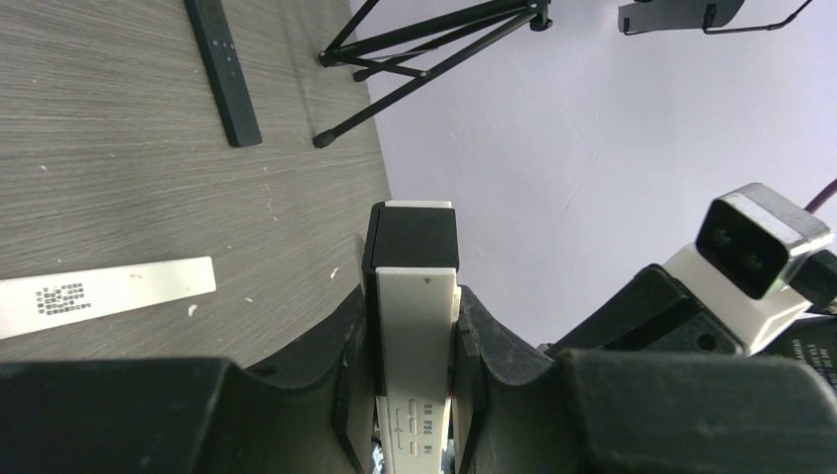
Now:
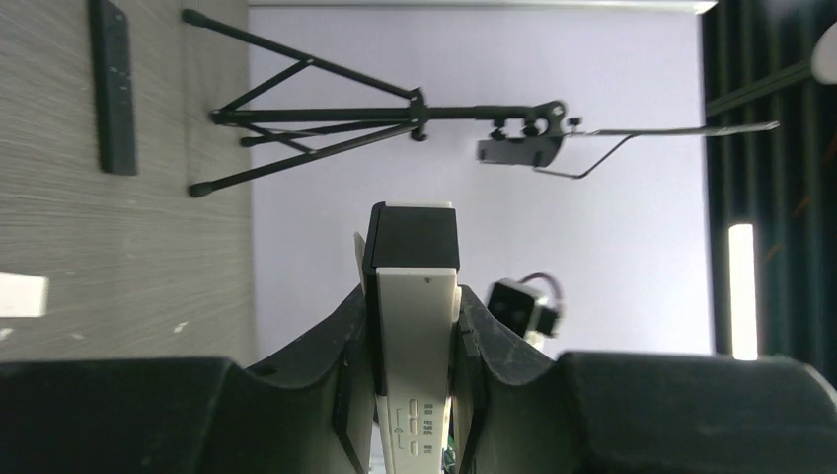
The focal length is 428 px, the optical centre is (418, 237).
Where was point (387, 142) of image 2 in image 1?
[507, 39]
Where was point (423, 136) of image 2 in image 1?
[548, 22]
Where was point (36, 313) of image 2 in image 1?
[211, 288]
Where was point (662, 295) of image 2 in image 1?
out of view
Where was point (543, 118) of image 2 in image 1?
out of view
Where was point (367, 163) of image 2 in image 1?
[487, 68]
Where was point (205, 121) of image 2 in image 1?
[315, 67]
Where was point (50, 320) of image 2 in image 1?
[223, 291]
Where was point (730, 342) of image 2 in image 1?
out of view
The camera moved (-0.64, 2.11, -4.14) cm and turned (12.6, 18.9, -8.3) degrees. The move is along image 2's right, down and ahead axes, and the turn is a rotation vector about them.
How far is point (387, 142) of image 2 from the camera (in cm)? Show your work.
Match in image 1: (507, 39)
Lens distortion: small
With the camera's turn undone = (507, 39) rotated by (-12.6, -18.9, 8.3) degrees = (382, 151)
Parallax in y = 151 - 142 = 9 px, too small to triangulate
Depth by eye ≈ 83.8 cm
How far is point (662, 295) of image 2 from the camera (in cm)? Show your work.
Match in image 1: out of view, so can't triangulate
Depth by eye ≈ 89.5 cm
